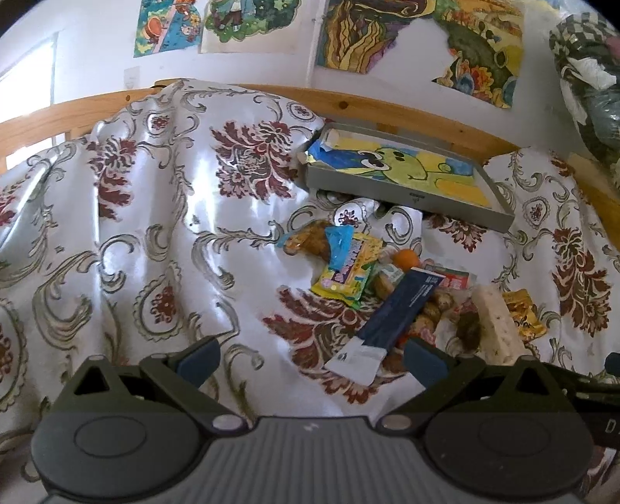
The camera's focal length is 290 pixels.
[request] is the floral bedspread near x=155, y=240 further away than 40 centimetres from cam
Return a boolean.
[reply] False
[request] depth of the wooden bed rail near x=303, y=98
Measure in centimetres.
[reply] Close to 57.7 centimetres.
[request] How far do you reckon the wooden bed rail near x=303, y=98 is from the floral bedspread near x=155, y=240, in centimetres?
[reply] Estimated: 48.4 centimetres.
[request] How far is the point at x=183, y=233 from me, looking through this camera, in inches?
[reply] Estimated at 10.7 inches.
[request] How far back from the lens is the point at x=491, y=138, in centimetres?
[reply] Roughly 55.6 centimetres.
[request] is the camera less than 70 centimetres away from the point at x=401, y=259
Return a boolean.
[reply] True
